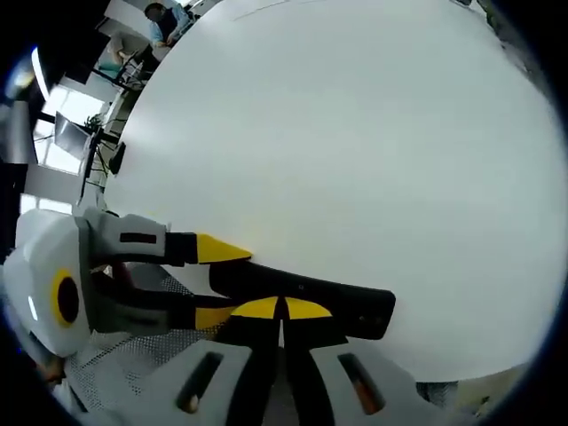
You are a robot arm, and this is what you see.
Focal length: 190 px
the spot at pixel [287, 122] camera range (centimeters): 16.1
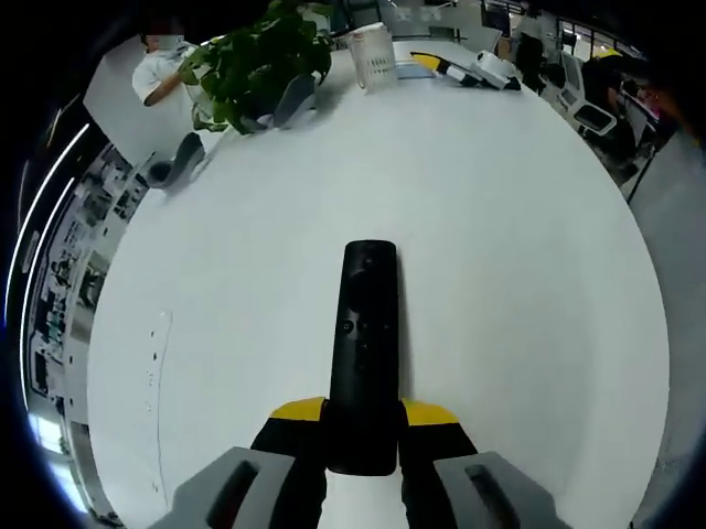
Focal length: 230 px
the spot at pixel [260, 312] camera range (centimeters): 17.9
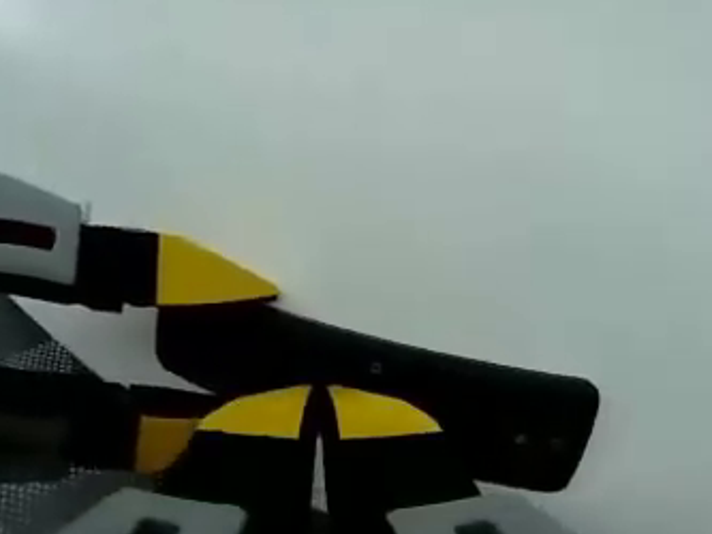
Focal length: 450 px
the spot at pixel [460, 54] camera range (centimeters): 14.3
